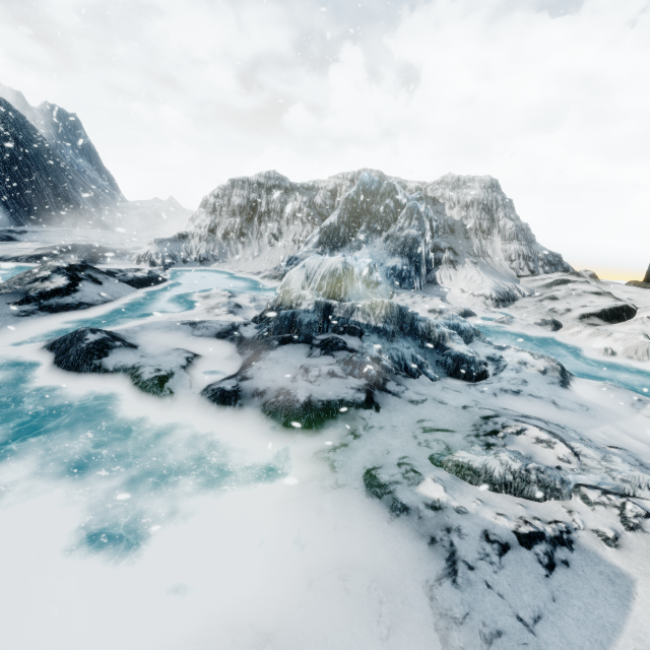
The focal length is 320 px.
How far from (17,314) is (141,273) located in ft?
15.2

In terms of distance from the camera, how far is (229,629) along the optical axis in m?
2.33

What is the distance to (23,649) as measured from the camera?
2221 mm

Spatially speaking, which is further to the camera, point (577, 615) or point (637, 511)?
point (637, 511)

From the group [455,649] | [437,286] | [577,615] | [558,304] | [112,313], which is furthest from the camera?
[437,286]

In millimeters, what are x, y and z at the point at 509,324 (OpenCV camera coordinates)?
(5663, -16, 9984)

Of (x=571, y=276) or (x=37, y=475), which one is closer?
(x=37, y=475)

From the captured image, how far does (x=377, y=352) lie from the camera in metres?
5.67

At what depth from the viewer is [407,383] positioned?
5.49m

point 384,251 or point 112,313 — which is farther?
point 384,251

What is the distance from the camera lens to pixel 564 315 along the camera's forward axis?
34.0 feet

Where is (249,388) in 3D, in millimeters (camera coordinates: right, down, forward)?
(-1144, 960, 4914)

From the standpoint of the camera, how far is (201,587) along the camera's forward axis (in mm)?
2641

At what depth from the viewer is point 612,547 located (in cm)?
274

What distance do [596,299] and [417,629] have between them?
12.2 m

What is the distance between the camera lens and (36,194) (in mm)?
27219

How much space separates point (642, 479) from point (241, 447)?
4.43m

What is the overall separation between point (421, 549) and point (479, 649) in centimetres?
70

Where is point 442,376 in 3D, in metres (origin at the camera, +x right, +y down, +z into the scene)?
(2.19, 0.96, 6.07)

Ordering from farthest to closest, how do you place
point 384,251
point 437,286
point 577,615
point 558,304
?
point 384,251, point 437,286, point 558,304, point 577,615

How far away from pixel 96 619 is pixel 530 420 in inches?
201

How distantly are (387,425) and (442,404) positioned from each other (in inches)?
44.5

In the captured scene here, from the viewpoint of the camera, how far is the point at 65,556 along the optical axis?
284 cm
